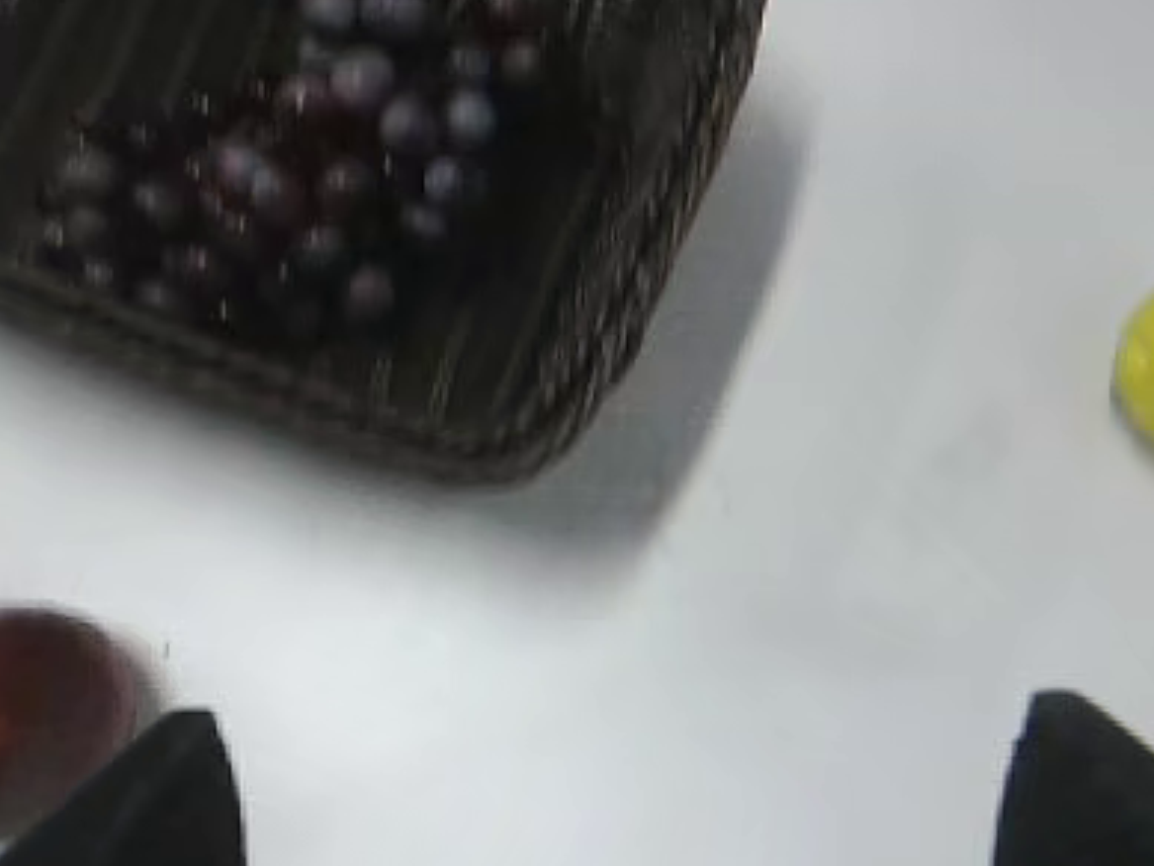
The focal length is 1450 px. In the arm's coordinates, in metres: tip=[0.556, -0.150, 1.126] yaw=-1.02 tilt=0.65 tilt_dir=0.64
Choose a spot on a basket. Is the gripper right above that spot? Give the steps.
Basket: pixel (603, 274)
Spot straight below the gripper: (688, 841)
Offset right in the image ≈ -0.019 m
Offset up in the image ≈ 0.157 m
Image right, in the arm's axes = (cos(yaw), sin(yaw)) = (cos(-1.02), sin(-1.02)) = (0.523, -0.852)
Image up, in the arm's axes = (-sin(yaw), cos(yaw)) = (0.852, 0.523)
Move = offset right × image right + offset up × image up = -0.019 × (0.523, -0.852) + 0.157 × (0.852, 0.523) = (0.124, 0.098) m
Target = tip + move = (0.556, -0.150) + (0.124, 0.098) = (0.680, -0.052) m
Distance to move = √(0.124² + 0.098²) = 0.158 m
Lined up (within 0.02 m)? 0.158 ≥ 0.02, so no
